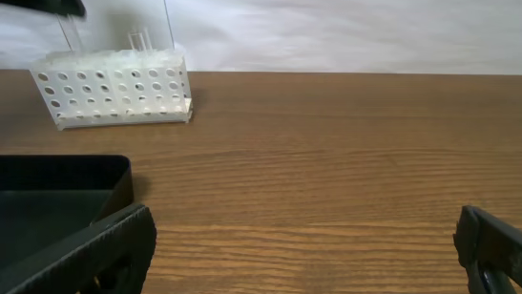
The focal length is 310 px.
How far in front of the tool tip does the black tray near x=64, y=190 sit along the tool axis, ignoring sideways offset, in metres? Around 0.184 metres.
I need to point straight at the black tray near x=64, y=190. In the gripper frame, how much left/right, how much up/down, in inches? Left: 10.3 inches, then down: 5.6 inches.
